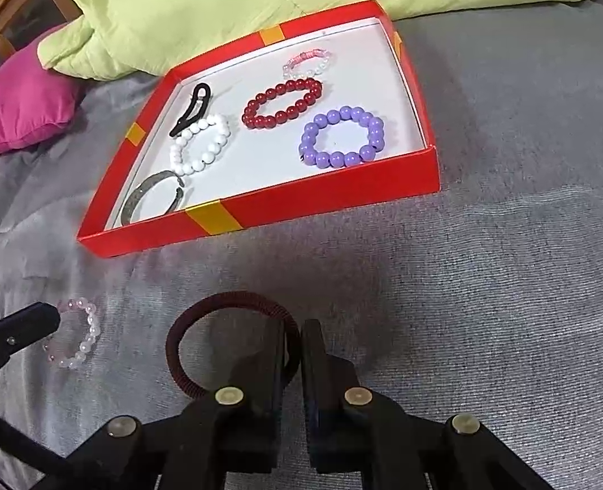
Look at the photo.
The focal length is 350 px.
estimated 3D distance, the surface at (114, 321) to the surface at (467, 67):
32.3 cm
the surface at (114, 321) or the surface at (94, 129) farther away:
The surface at (94, 129)
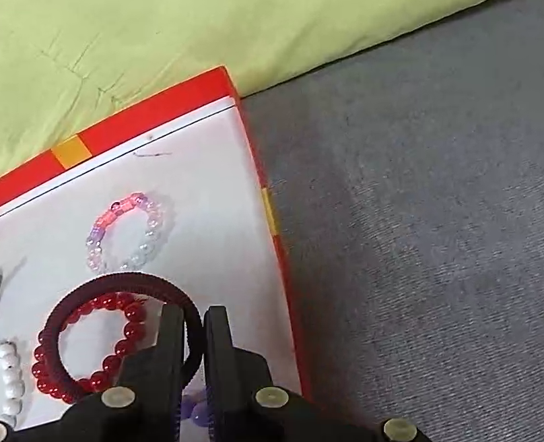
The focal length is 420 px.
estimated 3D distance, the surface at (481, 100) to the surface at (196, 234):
17.2 cm
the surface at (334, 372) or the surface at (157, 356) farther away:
The surface at (334, 372)
